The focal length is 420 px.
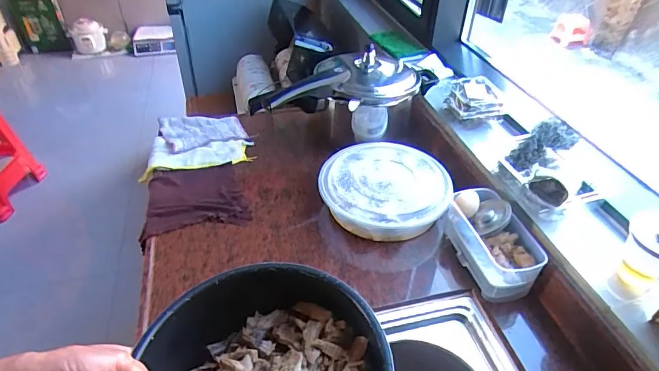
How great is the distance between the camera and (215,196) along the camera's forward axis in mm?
801

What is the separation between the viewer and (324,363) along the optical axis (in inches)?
16.73

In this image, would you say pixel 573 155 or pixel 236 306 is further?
pixel 573 155

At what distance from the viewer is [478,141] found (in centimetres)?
87.7

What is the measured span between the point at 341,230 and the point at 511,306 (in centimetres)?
29.9

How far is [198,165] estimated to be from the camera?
0.865m

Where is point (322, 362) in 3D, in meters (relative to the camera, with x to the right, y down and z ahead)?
(-0.007, 0.177, 0.426)

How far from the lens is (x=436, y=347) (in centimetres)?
61.9

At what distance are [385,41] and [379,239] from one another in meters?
0.729

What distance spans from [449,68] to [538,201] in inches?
19.01

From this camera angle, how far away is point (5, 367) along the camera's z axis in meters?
0.330

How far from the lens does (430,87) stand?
0.918 m

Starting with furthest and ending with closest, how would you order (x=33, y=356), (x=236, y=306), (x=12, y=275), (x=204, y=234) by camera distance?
(x=12, y=275) > (x=204, y=234) > (x=236, y=306) > (x=33, y=356)

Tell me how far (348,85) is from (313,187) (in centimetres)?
21.0

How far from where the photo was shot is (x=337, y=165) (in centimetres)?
80.1

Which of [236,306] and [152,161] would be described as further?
[152,161]

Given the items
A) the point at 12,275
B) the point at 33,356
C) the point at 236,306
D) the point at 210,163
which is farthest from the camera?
the point at 12,275

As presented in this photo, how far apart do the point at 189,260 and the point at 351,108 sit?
0.402 m

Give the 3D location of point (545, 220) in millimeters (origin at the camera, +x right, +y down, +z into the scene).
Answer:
(331, 53, 649)

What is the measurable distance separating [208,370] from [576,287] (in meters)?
0.492

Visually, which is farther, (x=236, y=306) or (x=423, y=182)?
(x=423, y=182)

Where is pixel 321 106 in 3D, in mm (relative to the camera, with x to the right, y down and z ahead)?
(-17, -166, 889)

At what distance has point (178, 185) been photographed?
82.3 centimetres
